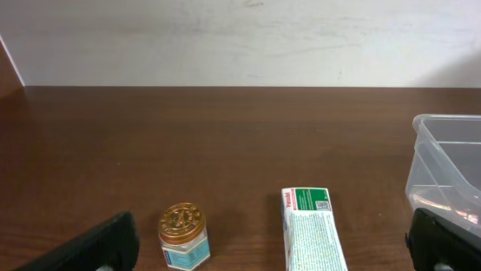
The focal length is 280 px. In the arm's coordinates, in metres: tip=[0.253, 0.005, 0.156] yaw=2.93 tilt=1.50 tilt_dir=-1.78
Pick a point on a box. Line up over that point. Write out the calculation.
Box: pixel (313, 234)
Going straight down, the gripper lands: below the picture
Error right in the picture ≈ 0.037 m
Error up in the picture ≈ 0.106 m
Picture right, in the arm's axes = (cos(yaw), sin(yaw)) = (cos(2.93), sin(2.93)) = (-0.978, 0.210)
Picture up, in the arm's axes = (-sin(yaw), cos(yaw)) = (-0.210, -0.978)
Move = error right × picture right + error up × picture up = 0.037 × (-0.978, 0.210) + 0.106 × (-0.210, -0.978) = (-0.058, -0.096) m
New position = tip + move = (0.253, 0.005) + (-0.058, -0.096) = (0.195, -0.091) m
Distance to move = √((-0.058)² + (-0.096)²) = 0.112 m
Already lined up (within 0.02 m)? 0.112 ≥ 0.02, so no
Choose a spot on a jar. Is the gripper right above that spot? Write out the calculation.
Jar: pixel (183, 235)
Going straight down, the gripper lands: below the picture
Error right in the picture ≈ -0.076 m
Error up in the picture ≈ 0.093 m
Picture right, in the arm's axes = (cos(yaw), sin(yaw)) = (cos(2.93), sin(2.93)) = (-0.978, 0.210)
Picture up, in the arm's axes = (-sin(yaw), cos(yaw)) = (-0.210, -0.978)
Move = error right × picture right + error up × picture up = -0.076 × (-0.978, 0.210) + 0.093 × (-0.210, -0.978) = (0.055, -0.107) m
New position = tip + move = (0.253, 0.005) + (0.055, -0.107) = (0.308, -0.102) m
Distance to move = √(0.055² + (-0.107)²) = 0.120 m
Lined up (within 0.02 m)? 0.120 ≥ 0.02, so no
